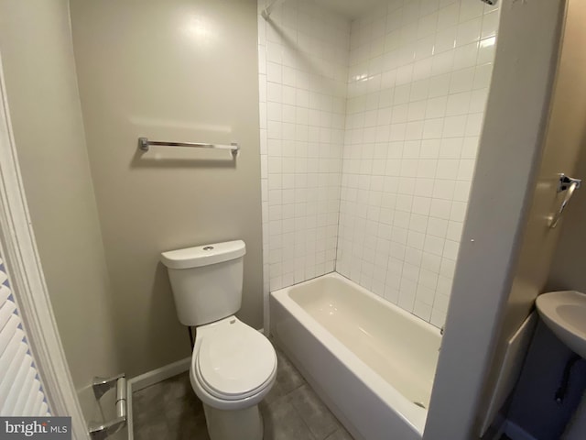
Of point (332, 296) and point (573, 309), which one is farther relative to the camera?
point (332, 296)

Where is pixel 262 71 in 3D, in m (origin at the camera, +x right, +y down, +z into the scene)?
(-0.19, -0.91, 1.46)

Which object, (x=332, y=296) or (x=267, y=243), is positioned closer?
(x=267, y=243)

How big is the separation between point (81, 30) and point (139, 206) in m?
0.79

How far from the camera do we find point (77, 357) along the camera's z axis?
1.94ft

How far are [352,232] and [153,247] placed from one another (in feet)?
4.64

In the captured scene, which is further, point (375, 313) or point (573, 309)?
point (375, 313)

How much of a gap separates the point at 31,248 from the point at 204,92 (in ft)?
3.92

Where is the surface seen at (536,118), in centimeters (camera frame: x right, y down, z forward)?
(56, -23, 54)

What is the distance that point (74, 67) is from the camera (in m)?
1.02

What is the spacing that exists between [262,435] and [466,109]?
1.97 m

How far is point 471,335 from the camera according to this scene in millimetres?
701

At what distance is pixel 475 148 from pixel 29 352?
1677 mm

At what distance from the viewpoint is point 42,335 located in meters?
0.39

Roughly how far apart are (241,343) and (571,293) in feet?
4.91

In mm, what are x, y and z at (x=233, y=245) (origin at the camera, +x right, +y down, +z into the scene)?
(-369, 155, 1457)

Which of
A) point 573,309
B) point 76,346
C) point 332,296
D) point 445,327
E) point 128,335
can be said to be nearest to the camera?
point 76,346

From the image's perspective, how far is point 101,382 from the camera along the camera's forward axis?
725 mm

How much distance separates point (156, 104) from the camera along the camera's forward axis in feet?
3.98

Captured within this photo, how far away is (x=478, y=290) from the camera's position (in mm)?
667

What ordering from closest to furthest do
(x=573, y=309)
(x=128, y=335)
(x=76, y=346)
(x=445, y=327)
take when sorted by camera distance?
(x=76, y=346) < (x=445, y=327) < (x=573, y=309) < (x=128, y=335)

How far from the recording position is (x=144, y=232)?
1297mm

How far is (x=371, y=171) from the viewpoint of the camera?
5.70ft
